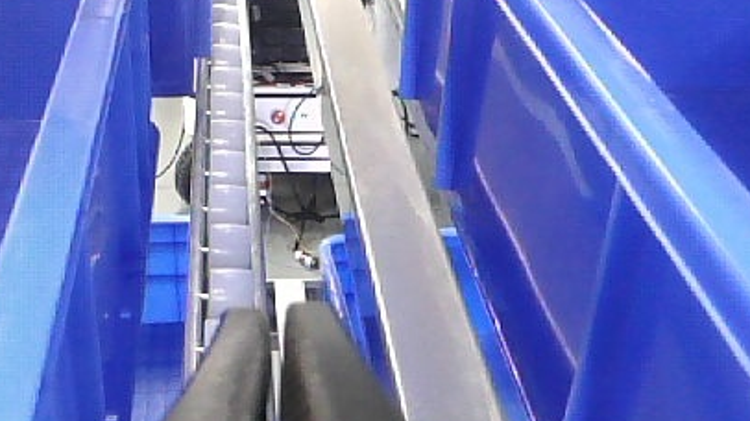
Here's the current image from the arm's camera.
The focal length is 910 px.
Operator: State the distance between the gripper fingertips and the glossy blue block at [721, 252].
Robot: roughly 116 millimetres
